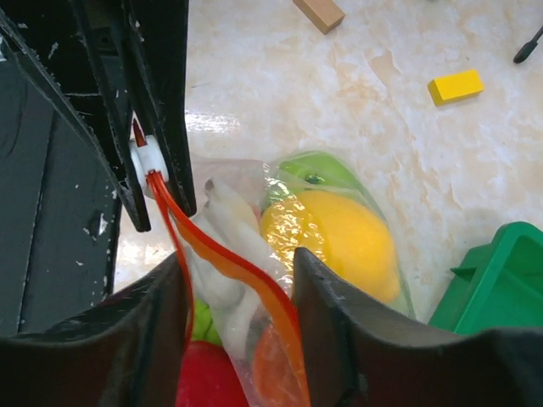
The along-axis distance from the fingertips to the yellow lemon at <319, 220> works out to 3.8 cm.
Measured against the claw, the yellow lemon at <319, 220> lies right.
